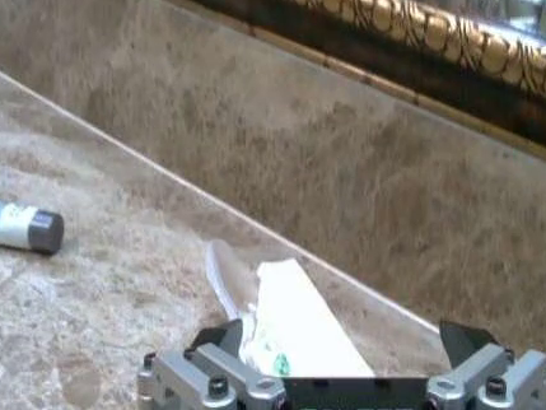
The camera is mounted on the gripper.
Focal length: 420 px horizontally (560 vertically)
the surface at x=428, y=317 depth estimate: 324 millimeters
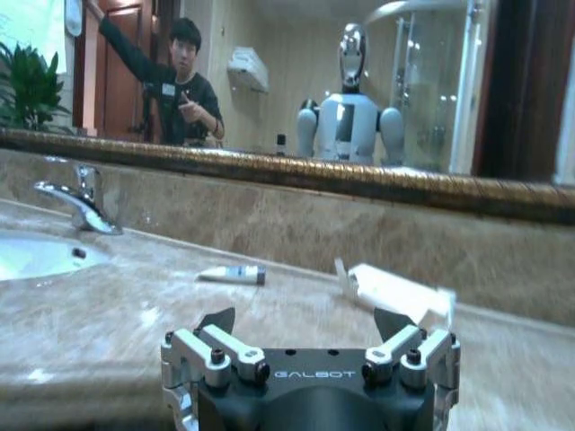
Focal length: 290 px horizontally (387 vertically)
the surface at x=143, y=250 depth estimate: 625 millimeters
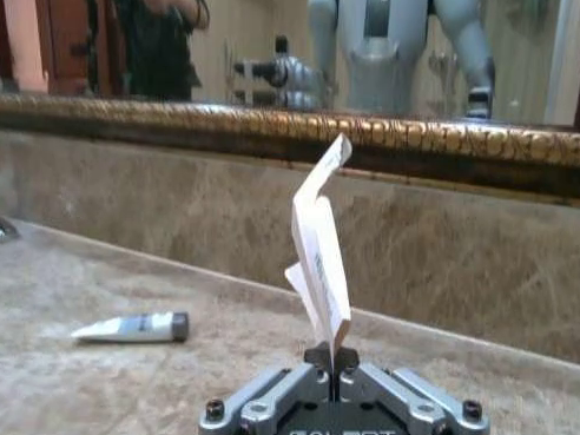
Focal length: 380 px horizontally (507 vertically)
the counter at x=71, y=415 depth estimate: 321 millimeters
